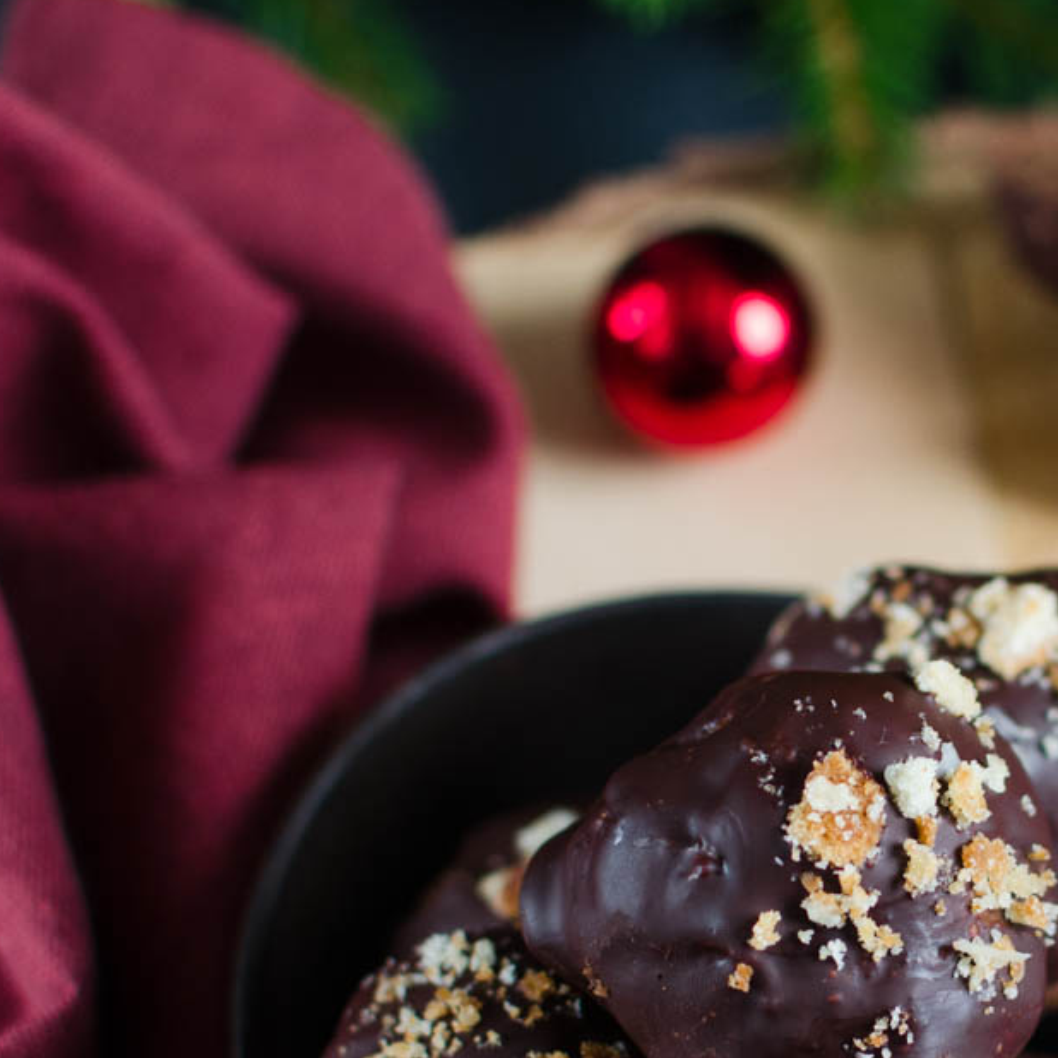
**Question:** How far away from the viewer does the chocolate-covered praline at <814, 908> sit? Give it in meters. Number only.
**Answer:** 0.268

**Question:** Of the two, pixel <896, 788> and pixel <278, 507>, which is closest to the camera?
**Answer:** pixel <896, 788>

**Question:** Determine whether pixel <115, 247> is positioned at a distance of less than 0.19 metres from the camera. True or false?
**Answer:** false

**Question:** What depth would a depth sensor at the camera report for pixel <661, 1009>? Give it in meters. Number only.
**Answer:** 0.274

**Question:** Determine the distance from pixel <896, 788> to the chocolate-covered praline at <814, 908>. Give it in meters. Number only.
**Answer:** 0.014

